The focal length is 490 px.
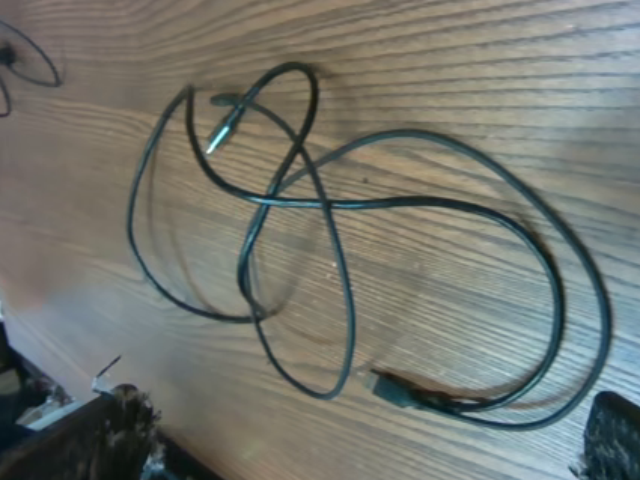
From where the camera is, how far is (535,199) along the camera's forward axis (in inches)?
8.93

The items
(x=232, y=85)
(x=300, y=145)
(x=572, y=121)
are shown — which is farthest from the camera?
(x=232, y=85)

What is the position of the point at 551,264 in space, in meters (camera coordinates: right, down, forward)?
(0.116, 0.012, 0.232)

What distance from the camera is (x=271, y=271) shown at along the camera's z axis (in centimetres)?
37.5

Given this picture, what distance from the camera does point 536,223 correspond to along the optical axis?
23.2cm

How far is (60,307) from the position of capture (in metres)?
0.681

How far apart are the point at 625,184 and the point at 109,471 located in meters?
0.215

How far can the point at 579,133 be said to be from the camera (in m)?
0.208

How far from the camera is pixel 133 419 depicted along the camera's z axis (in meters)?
0.090

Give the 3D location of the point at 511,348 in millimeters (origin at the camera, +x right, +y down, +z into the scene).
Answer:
(106, 60, 260)

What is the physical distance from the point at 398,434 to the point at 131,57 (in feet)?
1.193

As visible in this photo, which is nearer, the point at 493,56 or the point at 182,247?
the point at 493,56

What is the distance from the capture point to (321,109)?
0.302 meters

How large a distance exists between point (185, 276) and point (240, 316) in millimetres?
73

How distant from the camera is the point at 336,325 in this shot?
34.7 cm

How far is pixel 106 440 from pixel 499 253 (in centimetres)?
21.3

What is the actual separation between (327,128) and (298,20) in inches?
2.61

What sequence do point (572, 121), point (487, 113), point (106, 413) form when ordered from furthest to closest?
1. point (487, 113)
2. point (572, 121)
3. point (106, 413)

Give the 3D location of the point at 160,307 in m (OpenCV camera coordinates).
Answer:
(-0.156, 0.067, 0.505)

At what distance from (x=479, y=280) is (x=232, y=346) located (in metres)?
0.252

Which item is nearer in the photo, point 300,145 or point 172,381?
point 300,145

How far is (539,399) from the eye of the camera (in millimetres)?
256

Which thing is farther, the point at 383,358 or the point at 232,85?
the point at 232,85
